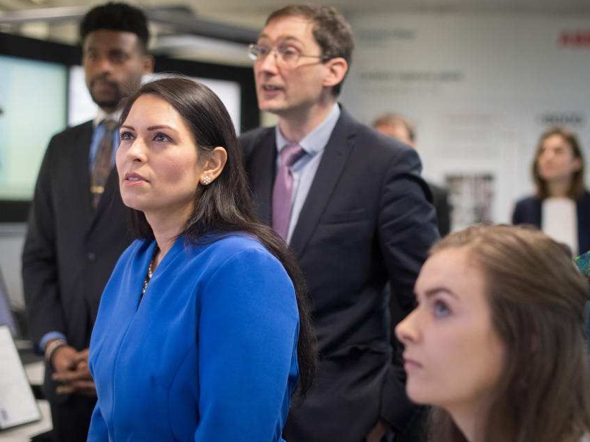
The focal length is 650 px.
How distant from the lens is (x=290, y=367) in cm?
123

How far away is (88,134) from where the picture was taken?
6.52 feet

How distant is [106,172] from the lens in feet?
6.32

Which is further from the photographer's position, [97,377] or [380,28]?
[380,28]

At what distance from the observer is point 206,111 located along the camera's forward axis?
1260mm

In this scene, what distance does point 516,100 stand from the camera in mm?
5524

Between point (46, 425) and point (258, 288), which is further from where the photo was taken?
point (46, 425)

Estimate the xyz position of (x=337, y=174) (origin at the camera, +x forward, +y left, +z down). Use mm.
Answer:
(1726, -113, -122)

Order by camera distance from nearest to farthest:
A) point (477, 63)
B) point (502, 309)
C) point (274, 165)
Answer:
point (502, 309), point (274, 165), point (477, 63)

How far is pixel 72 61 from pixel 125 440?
2240 mm

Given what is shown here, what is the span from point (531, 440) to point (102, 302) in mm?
919

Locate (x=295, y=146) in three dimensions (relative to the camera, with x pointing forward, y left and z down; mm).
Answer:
(1828, 0, -208)

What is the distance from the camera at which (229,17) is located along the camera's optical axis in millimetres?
5687

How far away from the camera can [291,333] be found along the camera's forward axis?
3.75 feet

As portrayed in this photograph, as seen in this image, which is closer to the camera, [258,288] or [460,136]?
[258,288]

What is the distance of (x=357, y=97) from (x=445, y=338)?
4952 millimetres

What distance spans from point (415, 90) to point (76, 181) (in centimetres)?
408

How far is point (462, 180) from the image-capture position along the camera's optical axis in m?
5.55

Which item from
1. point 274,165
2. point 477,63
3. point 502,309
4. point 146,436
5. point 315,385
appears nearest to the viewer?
point 502,309

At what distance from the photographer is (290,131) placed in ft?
6.04

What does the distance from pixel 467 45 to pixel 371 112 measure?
38.4 inches

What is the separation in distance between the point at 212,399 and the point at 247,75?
8.55ft

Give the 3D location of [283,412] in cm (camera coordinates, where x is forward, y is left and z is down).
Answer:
(121, 2, 35)
